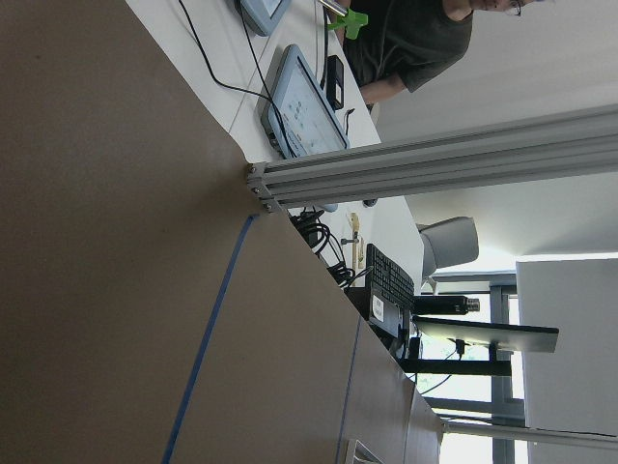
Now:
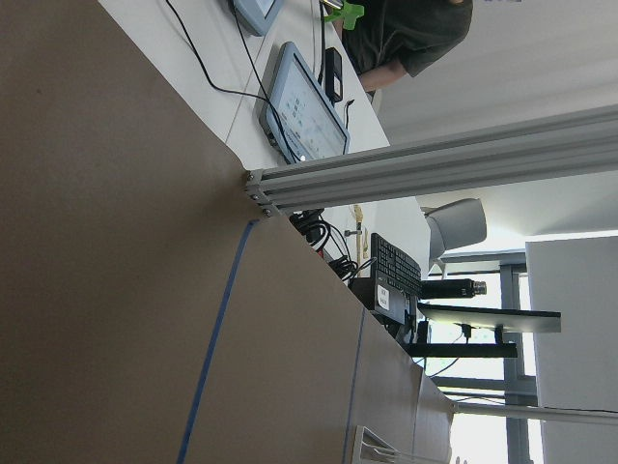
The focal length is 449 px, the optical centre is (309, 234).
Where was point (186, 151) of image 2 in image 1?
[188, 136]
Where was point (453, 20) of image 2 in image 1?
[453, 37]
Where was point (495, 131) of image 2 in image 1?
[510, 127]
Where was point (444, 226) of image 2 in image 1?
[436, 244]
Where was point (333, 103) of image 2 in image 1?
[334, 110]
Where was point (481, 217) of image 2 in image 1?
[473, 236]
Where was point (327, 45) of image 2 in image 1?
[330, 53]
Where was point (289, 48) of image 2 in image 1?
[293, 51]
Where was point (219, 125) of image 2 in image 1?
[222, 117]
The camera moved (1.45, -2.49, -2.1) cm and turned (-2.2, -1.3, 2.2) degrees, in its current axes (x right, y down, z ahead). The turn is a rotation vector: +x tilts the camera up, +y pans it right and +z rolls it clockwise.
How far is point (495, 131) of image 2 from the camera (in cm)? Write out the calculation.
In image 1: (510, 127)
Lens distortion: small
Corrected for the turn = (510, 127) rotated by (2.2, 1.3, -2.2) degrees = (520, 99)
Parallax in y = 99 - 131 = -32 px
Pixels from centre = 99 - 234 = -135 px
Depth = (focal length * move down - pixels from centre * move ahead) / parallax = (449 * (-2.49) - (-135) * (-2.1)) / (-32) = (-1118.01 - 283.5) / (-32) = -1401.51 / (-32) = 43.8 cm
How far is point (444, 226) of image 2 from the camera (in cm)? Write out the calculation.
In image 1: (436, 244)
Lens distortion: small
Corrected for the turn = (436, 244) rotated by (2.2, 1.3, -2.2) degrees = (447, 222)
Parallax in y = 222 - 226 = -4 px, too small to triangulate
Depth by eye ≈ 242.6 cm
